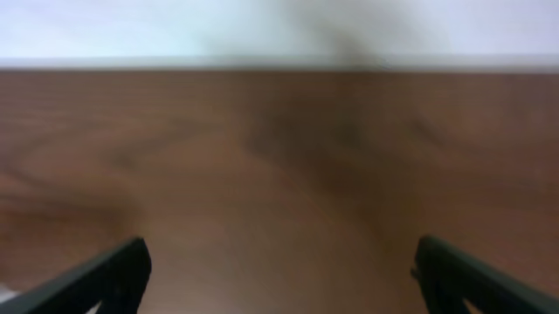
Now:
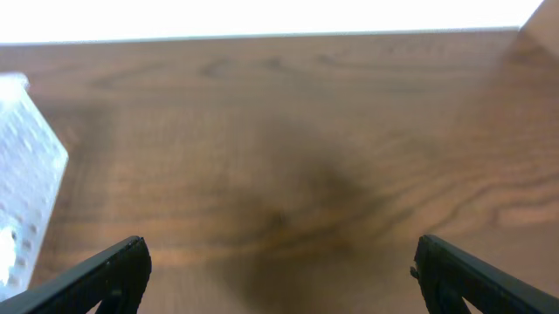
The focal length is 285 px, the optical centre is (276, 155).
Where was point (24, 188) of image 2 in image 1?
out of view
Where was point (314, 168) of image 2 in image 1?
out of view
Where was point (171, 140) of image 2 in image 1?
[201, 268]
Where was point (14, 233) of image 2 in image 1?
out of view
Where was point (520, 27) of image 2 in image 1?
out of view
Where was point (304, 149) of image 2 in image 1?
[369, 293]
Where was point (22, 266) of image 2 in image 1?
out of view
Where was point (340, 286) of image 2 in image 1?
out of view
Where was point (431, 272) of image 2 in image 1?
on the gripper
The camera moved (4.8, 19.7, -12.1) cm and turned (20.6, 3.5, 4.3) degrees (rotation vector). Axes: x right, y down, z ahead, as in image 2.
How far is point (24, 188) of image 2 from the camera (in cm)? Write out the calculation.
Same point in image 1: out of view, so can't triangulate
Estimated depth ≈ 22.7 cm
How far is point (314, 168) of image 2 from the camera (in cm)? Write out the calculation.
Same point in image 1: out of view, so can't triangulate
Estimated depth ≈ 29.5 cm
